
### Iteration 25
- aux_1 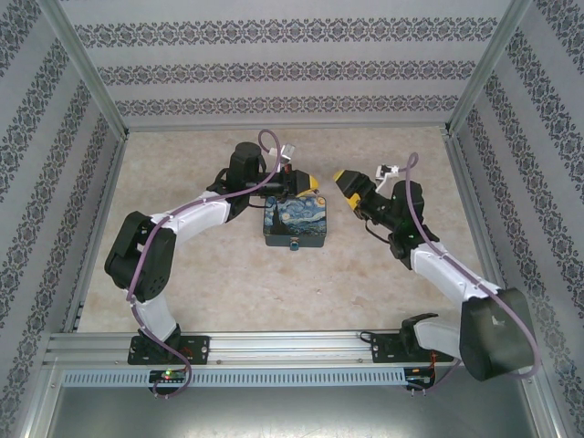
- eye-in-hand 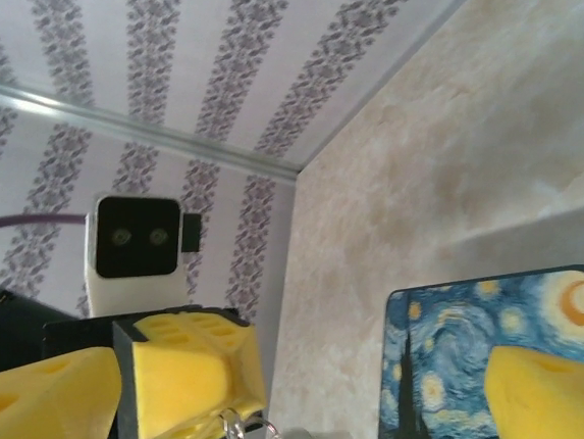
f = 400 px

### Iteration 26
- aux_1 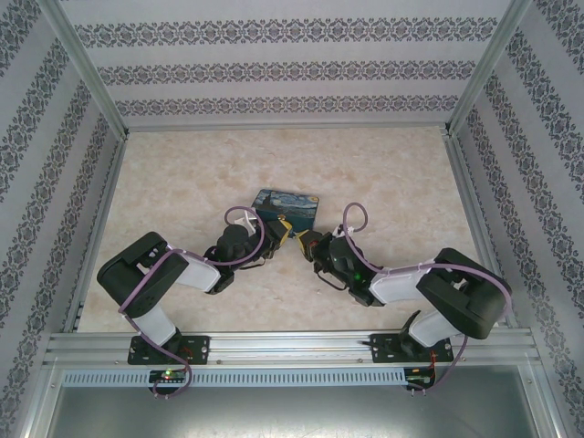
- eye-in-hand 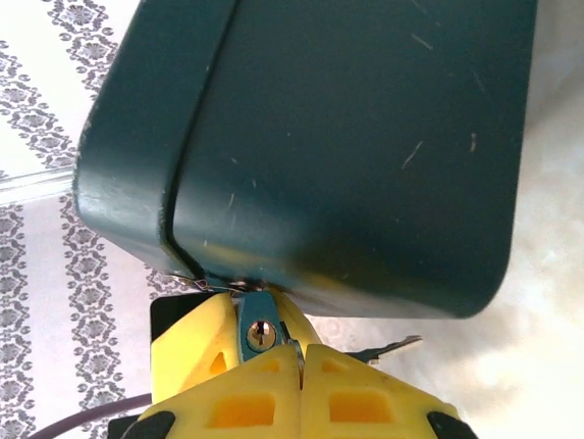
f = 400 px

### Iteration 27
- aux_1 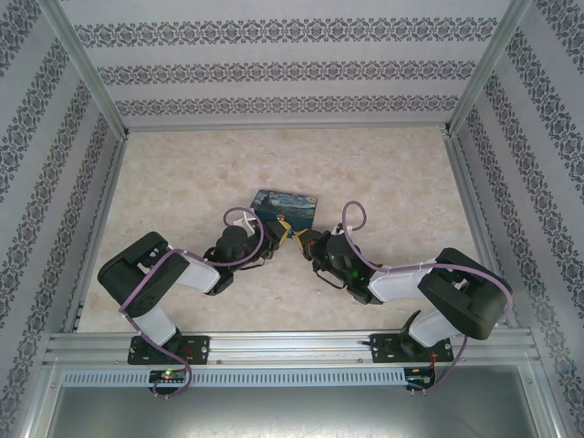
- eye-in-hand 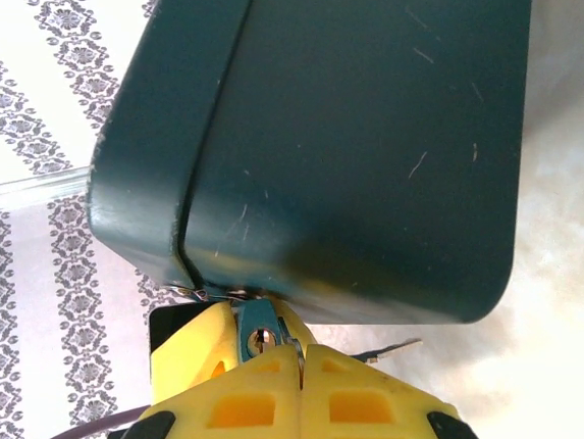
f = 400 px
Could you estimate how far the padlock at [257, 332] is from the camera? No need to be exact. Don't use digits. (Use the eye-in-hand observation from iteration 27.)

four inches

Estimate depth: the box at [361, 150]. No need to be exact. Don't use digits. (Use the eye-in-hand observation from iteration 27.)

three inches

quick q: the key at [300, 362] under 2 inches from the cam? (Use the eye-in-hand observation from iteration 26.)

no

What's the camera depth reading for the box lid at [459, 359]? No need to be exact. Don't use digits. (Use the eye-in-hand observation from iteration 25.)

nine inches

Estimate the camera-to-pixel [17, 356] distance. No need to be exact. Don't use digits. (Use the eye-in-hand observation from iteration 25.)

nine inches

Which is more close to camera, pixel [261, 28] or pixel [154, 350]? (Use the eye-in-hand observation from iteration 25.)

pixel [154, 350]

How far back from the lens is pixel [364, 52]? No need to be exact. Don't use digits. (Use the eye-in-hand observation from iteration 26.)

three inches

